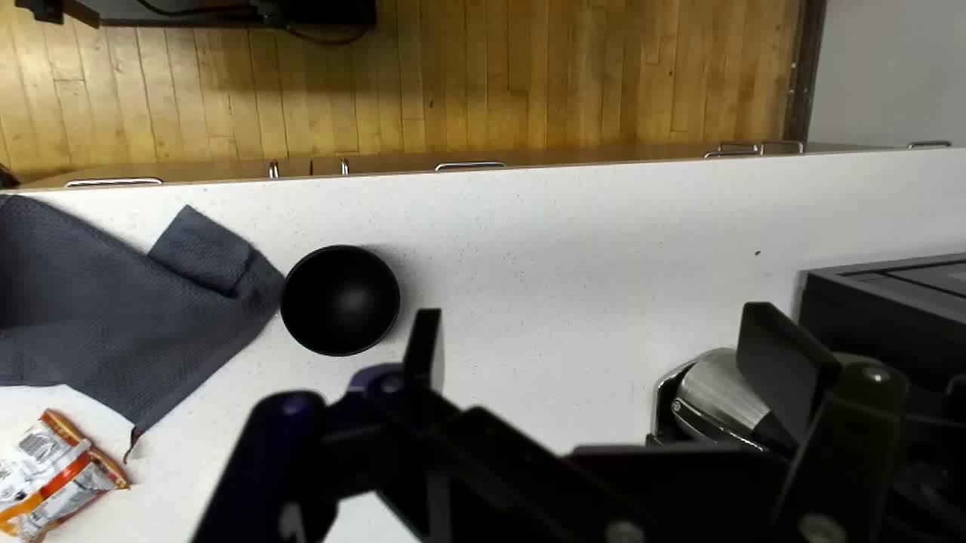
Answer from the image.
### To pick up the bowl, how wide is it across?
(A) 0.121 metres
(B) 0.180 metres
(A) 0.121 metres

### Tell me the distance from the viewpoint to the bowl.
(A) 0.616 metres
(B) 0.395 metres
(A) 0.616 metres

